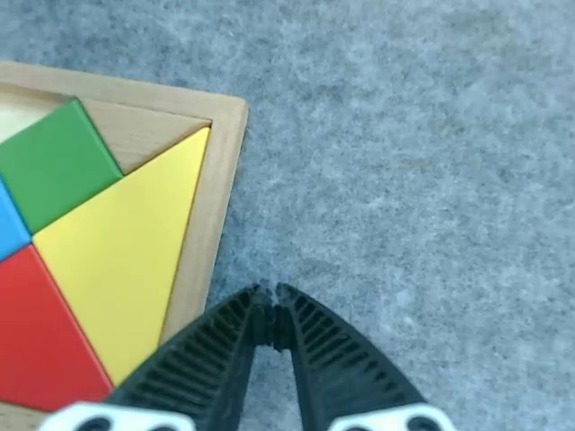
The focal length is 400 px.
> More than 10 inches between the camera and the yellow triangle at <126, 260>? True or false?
False.
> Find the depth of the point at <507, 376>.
That's 0.130 metres.
